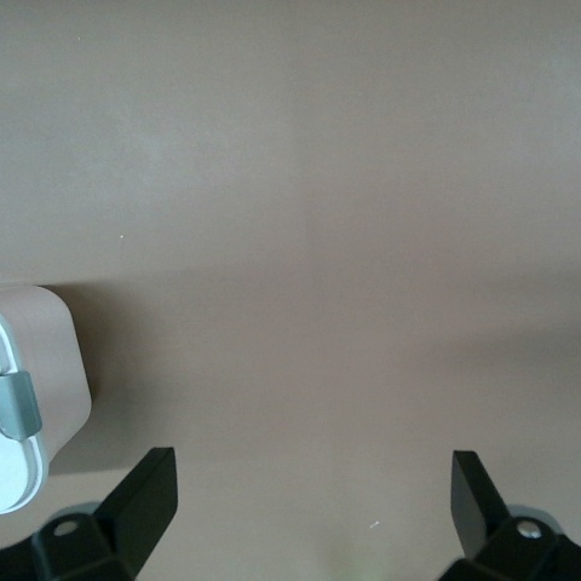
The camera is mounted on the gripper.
(1) To grab the lid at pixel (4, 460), do I steer left or right? Format: JSON
Solution: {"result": "left"}
(2) How far must the end effector move forward until its tips are level with the lid (millimetres)? Format: JSON
Solution: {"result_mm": 273}
